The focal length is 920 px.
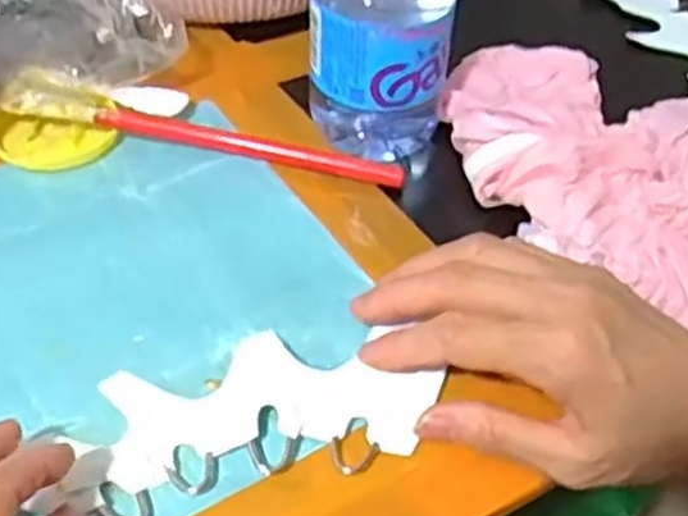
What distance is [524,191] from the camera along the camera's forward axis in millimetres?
444

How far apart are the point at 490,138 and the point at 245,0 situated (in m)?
0.20

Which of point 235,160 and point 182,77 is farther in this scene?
point 182,77

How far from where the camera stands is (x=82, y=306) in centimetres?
41.4

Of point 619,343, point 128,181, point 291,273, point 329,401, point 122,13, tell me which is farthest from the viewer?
point 122,13

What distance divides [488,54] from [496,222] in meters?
0.12

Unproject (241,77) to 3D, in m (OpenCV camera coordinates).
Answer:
(-0.060, -0.106, 0.545)

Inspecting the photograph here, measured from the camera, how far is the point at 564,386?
1.087 ft

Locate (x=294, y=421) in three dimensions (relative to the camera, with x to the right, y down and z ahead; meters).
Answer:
(-0.020, 0.065, 0.362)

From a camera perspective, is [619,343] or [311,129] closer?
[619,343]

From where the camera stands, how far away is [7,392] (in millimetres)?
375

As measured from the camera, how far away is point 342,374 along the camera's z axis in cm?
37.8

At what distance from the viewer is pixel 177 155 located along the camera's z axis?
1.596ft

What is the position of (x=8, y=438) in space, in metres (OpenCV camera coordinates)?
(-0.119, 0.064, 0.325)

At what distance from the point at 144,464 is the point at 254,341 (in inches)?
2.81

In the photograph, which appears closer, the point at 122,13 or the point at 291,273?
the point at 291,273

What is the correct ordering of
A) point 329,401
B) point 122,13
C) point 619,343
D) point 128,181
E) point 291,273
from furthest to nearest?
1. point 122,13
2. point 128,181
3. point 291,273
4. point 329,401
5. point 619,343

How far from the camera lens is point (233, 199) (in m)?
0.47

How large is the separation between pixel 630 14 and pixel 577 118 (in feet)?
0.59

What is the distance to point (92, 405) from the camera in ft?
1.22

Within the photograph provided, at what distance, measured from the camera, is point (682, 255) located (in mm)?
432

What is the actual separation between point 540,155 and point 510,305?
124 mm
